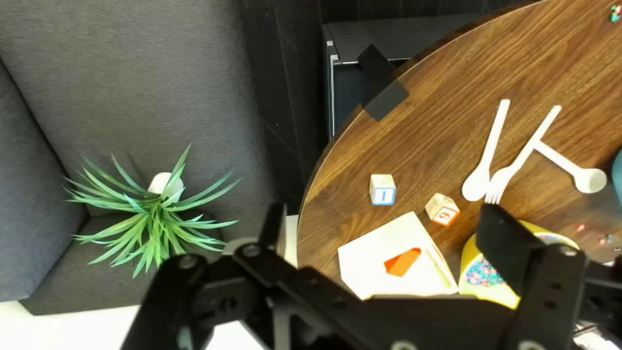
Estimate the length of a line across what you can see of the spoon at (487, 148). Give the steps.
True span ≈ 14.7 cm
Edge pixels: (470, 201), (504, 99)
Span in pixels = √((504 − 470)² + (201 − 99)²) = 108 px
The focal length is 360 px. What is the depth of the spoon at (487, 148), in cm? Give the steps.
Depth = focal length × true span / span in pixels = 360 × 14.7 / 108 = 49.0 cm
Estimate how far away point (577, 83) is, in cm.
43.0
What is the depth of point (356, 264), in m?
0.524
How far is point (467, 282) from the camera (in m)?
0.567
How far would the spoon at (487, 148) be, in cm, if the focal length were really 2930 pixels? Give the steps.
Depth = focal length × true span / span in pixels = 2930 × 14.7 / 108 = 398.8 cm
